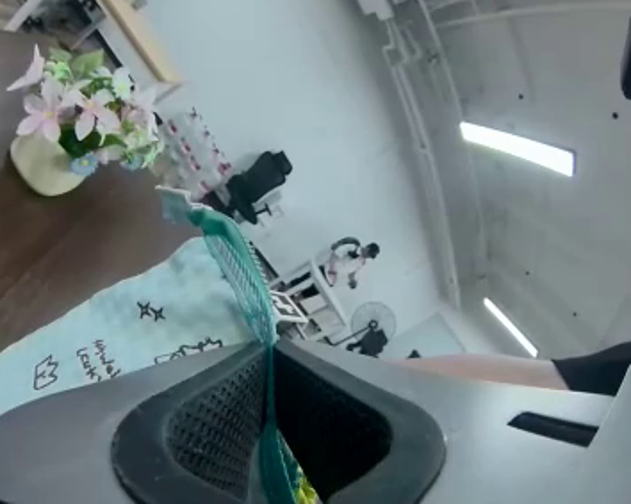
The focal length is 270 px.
Q: Depth to the spot at (417, 168), please. Report lengths in cm. Return JSON.
A: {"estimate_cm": 397}
Q: In this image, which is closer: the spot at (188, 41) or the spot at (371, 127)? Return JSON.
A: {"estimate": "spot at (188, 41)"}
Q: how far behind the spot at (86, 189), depth-wise, is the spot at (246, 225) in cm? Return JSON.
A: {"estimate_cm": 301}
Q: How much more distant than the spot at (245, 48) is the spot at (496, 266) in cm? Return JSON.
A: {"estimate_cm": 249}
Q: need distance the spot at (417, 168) to the spot at (188, 41)
Report lengths in cm. Return JSON.
A: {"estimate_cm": 360}
Q: Estimate the distance that separates the spot at (86, 189) and the spot at (245, 48). Report lengths in cm. Return JSON.
A: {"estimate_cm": 309}
Q: What is the Euclidean distance between the spot at (246, 225) and the spot at (496, 266) in cm? Return JSON.
A: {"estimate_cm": 469}
